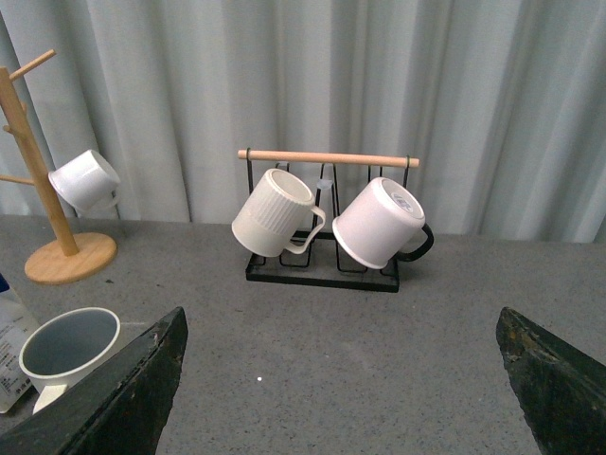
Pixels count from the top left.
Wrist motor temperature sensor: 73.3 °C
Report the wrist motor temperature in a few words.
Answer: 73.3 °C
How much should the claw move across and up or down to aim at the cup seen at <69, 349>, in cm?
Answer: Left 23.9cm and down 21.5cm
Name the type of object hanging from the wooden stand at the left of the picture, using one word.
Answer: Mug
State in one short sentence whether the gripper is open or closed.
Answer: The gripper is open.
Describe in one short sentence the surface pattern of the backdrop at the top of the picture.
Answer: It is a pale grey curtain with vertical folds.
